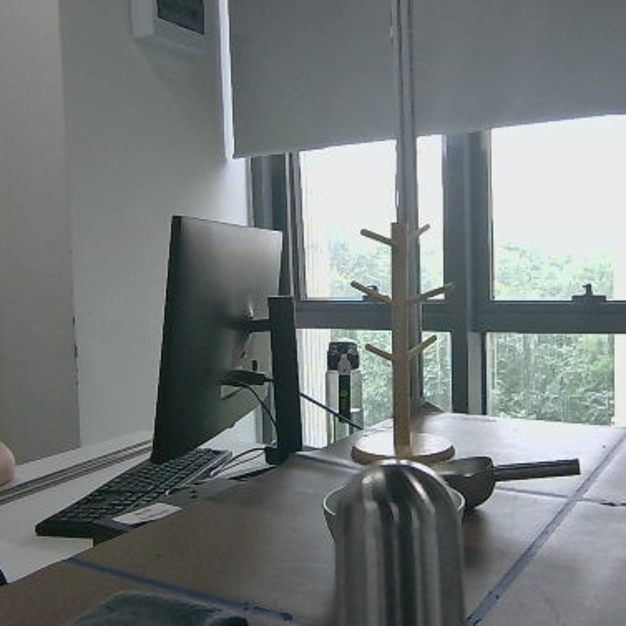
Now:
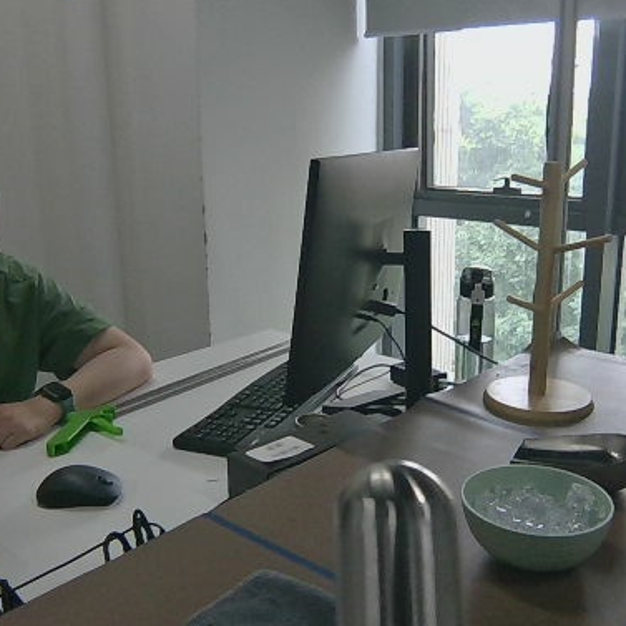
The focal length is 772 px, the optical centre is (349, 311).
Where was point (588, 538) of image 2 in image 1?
hidden
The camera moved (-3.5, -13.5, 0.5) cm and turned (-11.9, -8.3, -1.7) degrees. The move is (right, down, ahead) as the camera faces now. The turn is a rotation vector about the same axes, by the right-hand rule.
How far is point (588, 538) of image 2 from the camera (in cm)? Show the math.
In image 1: hidden, so can't triangulate
Depth: about 61.1 cm
